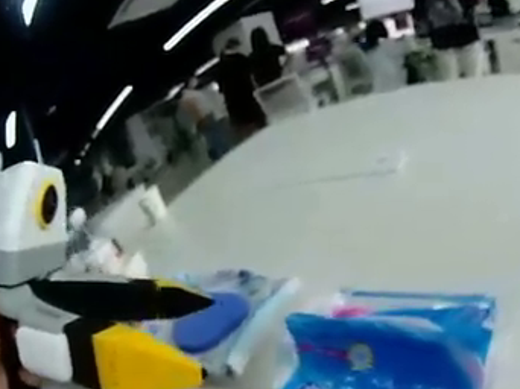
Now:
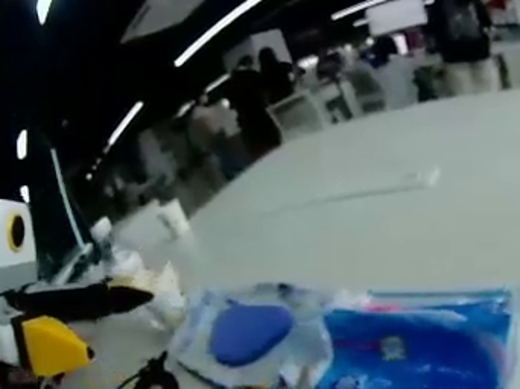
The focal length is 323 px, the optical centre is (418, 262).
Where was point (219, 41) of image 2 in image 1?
[209, 25]
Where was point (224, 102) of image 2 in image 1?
[213, 85]
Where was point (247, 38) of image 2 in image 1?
[237, 21]
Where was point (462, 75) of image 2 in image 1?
[450, 60]
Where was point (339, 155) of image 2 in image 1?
[320, 140]
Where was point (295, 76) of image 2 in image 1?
[285, 59]
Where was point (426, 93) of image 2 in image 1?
[415, 77]
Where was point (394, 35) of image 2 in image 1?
[384, 20]
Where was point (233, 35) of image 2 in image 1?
[223, 19]
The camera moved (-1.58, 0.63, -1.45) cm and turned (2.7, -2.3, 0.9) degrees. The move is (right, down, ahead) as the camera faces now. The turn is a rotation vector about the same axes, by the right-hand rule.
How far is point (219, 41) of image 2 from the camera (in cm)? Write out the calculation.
Same point in image 1: (209, 25)
Lens distortion: too large to triangulate
Estimated depth ≈ 338.9 cm
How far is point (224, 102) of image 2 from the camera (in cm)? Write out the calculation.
Same point in image 1: (213, 85)
Lens distortion: too large to triangulate
Estimated depth ≈ 295.5 cm
